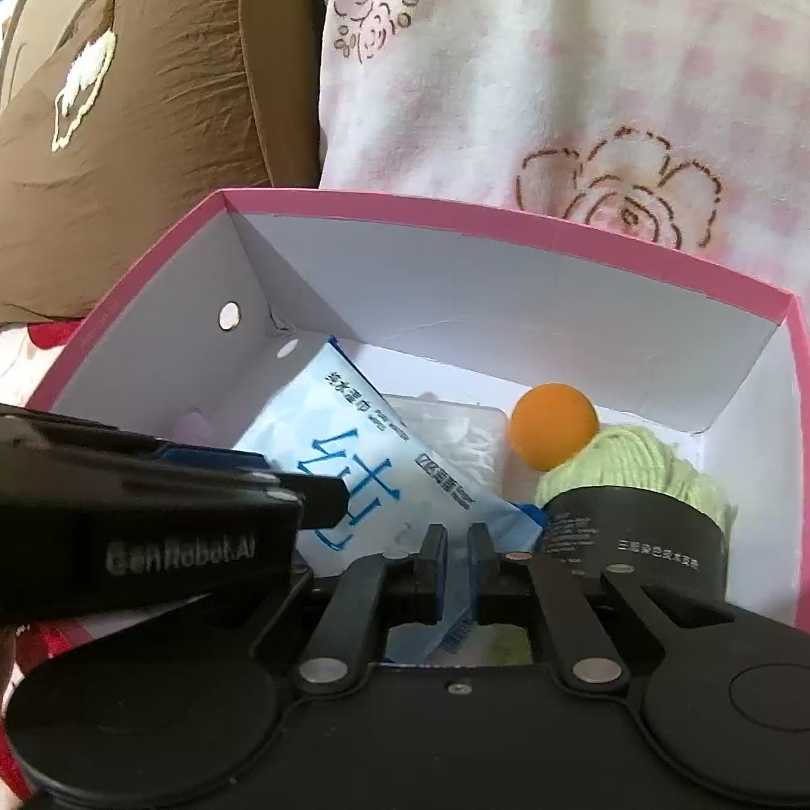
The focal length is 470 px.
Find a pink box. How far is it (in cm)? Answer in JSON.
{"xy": [799, 399], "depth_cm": 12.5}
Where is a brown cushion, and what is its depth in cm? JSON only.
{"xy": [151, 144], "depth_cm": 21.1}
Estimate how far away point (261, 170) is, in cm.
23.6
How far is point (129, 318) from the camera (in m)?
0.175
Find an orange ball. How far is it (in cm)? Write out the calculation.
Position in the image: (552, 430)
Endpoints: (514, 453), (584, 396)
Size in pixels = √((584 - 514)² + (453 - 396)²) = 90 px
Physical size ≈ 3.8 cm
Depth = focal length × physical size / size in pixels = 470 × 3.8 / 90 = 19.8 cm
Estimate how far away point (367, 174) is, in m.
0.215
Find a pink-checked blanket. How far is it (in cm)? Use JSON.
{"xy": [649, 113], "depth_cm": 14.8}
